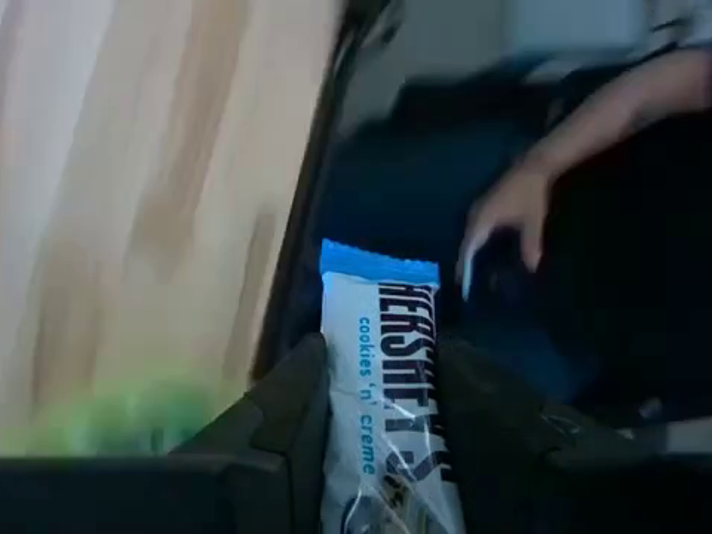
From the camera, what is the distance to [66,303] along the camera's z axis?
0.862 feet

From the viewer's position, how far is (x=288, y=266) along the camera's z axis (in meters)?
0.34

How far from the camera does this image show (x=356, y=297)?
0.10 metres

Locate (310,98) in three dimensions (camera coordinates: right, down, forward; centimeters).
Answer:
(-3.2, -11.9, 34.1)

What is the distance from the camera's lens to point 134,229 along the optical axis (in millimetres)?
281

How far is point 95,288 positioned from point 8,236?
2.01 inches

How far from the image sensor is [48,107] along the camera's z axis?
0.836 feet

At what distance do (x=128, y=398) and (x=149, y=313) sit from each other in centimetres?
5.2

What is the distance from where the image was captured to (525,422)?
67 millimetres

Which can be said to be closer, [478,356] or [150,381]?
[478,356]

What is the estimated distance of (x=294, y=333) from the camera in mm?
339

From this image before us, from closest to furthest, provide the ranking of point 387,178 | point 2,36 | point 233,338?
point 2,36, point 233,338, point 387,178

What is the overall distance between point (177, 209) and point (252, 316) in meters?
0.09

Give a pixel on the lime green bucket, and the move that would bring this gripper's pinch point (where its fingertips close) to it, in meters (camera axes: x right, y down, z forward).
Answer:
(119, 416), offset (-0.148, 0.069, 0.170)

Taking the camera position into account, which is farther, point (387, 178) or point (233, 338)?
point (387, 178)

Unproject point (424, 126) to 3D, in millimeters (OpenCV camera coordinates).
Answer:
(56, -114, 395)

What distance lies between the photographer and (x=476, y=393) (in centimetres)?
7.7

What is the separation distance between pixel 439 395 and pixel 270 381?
3.3cm
